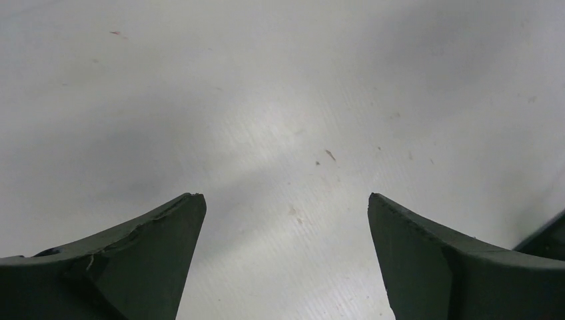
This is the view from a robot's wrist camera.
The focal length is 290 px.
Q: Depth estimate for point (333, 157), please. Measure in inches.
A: 12 in
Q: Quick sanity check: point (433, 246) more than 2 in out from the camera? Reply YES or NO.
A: YES
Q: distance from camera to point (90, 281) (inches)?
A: 3 in
